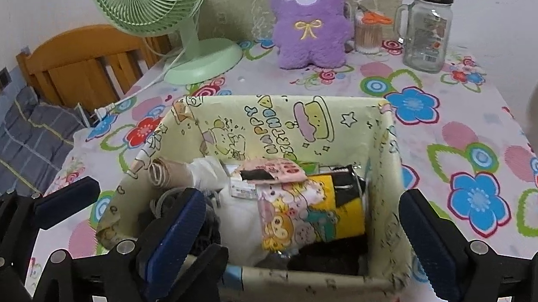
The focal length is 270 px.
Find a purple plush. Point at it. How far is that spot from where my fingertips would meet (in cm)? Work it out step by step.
Where the fingertips would meet: pixel (303, 192), depth ≈ 12.9 cm
Purple plush: pixel (310, 13), depth ≈ 41.4 cm
Forward = object depth - fingertip depth = 41.4 - 12.9 = 28.5 cm
Right of the fingertips ≈ 1.4 cm
Down from the fingertips ≈ -21.0 cm
Straight-line distance = √(forward² + right² + down²) = √(28.5² + 1.4² + (-21.0)²) = 35.4 cm
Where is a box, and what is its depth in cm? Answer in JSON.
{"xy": [286, 284], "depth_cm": 10.8}
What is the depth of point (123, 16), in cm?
33.1
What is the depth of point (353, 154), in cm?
24.2
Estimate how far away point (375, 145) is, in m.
0.212
